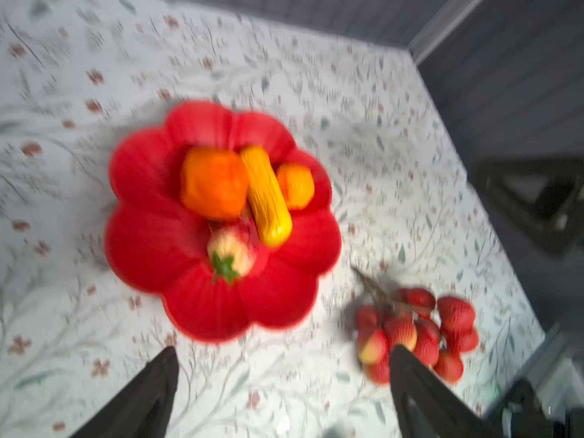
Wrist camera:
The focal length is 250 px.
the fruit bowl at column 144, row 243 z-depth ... 231 millimeters.
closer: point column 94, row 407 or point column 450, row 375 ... Point column 94, row 407.
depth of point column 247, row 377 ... 261 millimeters.
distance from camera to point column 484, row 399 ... 407 millimeters.
